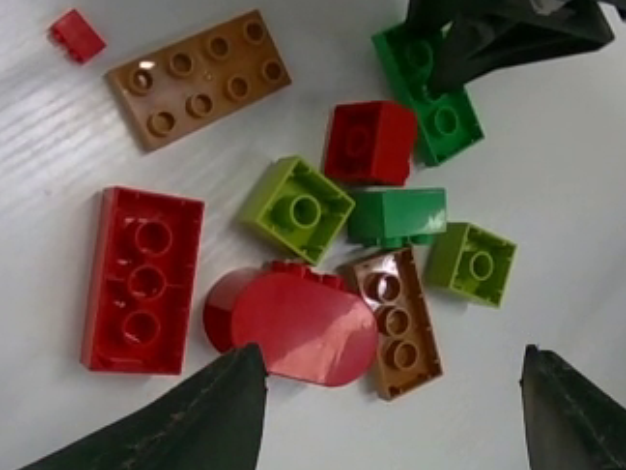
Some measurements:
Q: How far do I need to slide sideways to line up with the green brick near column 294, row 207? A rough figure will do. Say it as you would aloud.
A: four centimetres left
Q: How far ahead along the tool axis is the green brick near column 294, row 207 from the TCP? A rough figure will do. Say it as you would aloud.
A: thirteen centimetres
